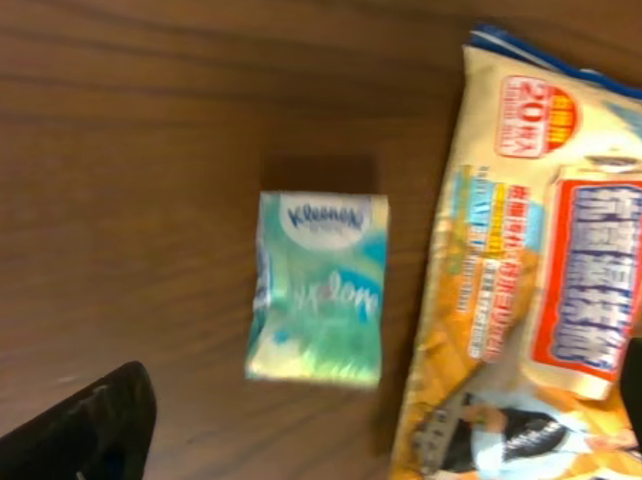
gripper to the pale green packet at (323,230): go left or go right?
left
How far to go forward till I'm level with the pale green packet, in inches?
3.9
